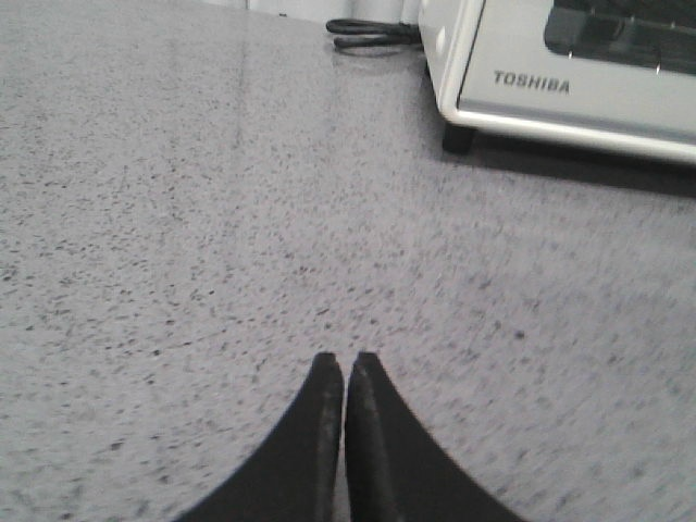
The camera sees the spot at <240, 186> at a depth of 27 cm.
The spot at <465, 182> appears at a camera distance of 30 cm.
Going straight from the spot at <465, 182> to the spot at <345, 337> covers 14 cm.
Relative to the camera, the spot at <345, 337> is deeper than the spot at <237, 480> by 12 cm.
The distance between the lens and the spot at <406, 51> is 51 cm.
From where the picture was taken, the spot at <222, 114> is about 34 cm away.
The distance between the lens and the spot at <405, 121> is 37 cm.
